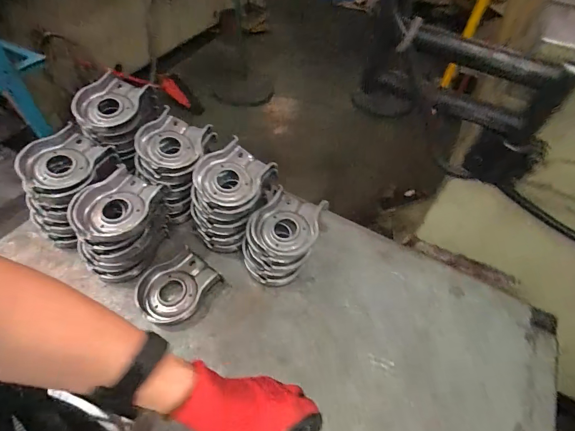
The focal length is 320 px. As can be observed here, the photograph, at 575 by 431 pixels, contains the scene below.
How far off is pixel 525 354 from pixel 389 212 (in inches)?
36.55

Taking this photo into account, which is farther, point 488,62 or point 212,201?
point 212,201

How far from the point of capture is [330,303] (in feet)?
1.727

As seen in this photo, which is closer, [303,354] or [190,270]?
[303,354]

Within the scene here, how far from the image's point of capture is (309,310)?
518 mm

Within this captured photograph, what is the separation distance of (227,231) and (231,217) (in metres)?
0.030

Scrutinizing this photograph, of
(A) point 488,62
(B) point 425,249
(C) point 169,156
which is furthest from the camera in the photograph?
(B) point 425,249

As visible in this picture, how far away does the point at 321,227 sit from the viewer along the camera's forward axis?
0.617 metres

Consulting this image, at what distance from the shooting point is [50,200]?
494 millimetres

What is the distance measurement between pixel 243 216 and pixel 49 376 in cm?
33.2

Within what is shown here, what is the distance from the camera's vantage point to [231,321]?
0.500 metres

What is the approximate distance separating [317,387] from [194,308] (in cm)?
21.9

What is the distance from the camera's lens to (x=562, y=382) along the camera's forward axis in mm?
719

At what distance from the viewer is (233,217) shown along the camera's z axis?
0.519 metres

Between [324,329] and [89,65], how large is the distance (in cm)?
205.5

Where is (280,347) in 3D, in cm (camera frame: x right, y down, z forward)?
(-1.1, 19.8, 47.8)

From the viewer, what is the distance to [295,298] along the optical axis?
0.529m

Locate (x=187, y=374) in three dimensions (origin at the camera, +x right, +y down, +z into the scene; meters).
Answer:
(-0.086, 0.137, 0.273)

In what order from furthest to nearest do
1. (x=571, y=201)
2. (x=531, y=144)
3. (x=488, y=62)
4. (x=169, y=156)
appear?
(x=169, y=156) > (x=571, y=201) > (x=531, y=144) > (x=488, y=62)

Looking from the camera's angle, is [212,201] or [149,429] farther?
[212,201]

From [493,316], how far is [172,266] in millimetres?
537

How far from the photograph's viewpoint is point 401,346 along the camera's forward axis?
488 mm

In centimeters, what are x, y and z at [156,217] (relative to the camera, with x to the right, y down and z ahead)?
(-21.8, 0.4, 53.7)
